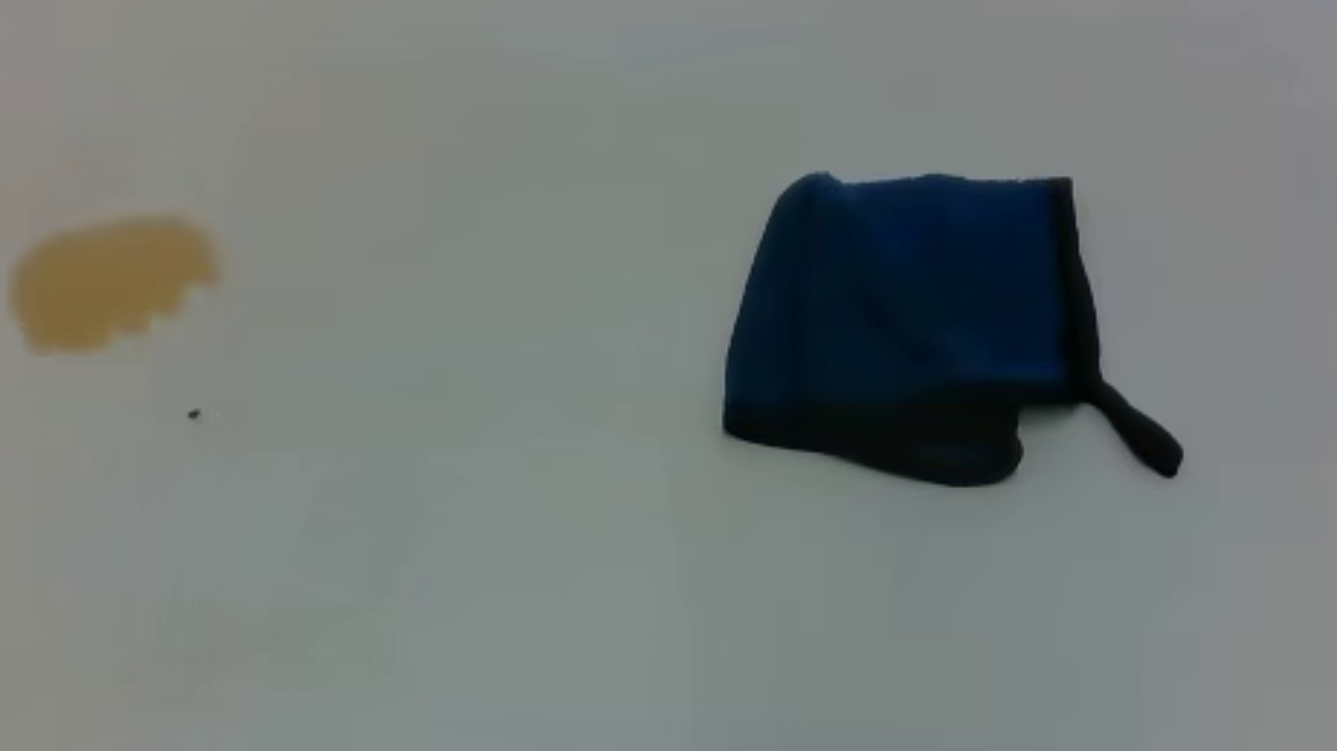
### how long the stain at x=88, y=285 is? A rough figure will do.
7 cm.

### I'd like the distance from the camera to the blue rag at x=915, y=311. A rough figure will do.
60 cm.

